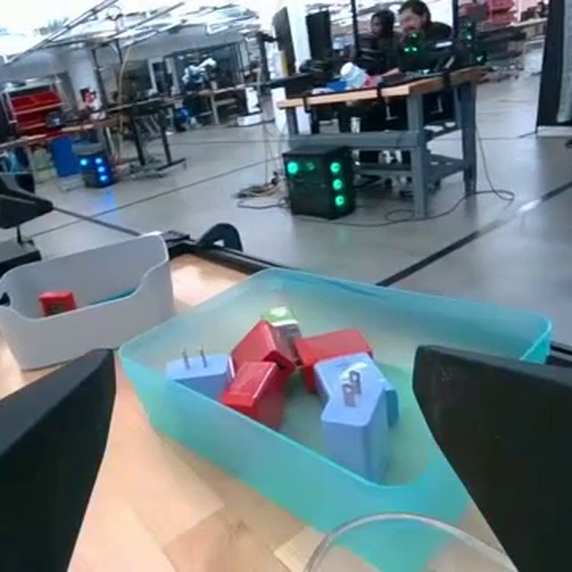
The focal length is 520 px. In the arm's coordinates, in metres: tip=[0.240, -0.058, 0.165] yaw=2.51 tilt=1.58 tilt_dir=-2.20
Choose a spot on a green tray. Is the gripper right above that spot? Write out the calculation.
Green tray: at (240, 437)
Where the gripper would land: below the picture
Offset right in the picture ≈ -0.029 m
Offset up in the picture ≈ 0.160 m
Picture right, in the arm's axes = (cos(yaw), sin(yaw)) = (cos(2.51), sin(2.51)) = (-0.807, 0.590)
Picture up, in the arm's axes = (-sin(yaw), cos(yaw)) = (-0.590, -0.807)
Move = offset right × picture right + offset up × picture up = -0.029 × (-0.807, 0.590) + 0.160 × (-0.590, -0.807) = (-0.071, -0.146) m
New position = tip + move = (0.240, -0.058) + (-0.071, -0.146) = (0.169, -0.204) m
Distance to move = √((-0.071)² + (-0.146)²) = 0.162 m
Lined up (within 0.02 m)? 0.162 ≥ 0.02, so no
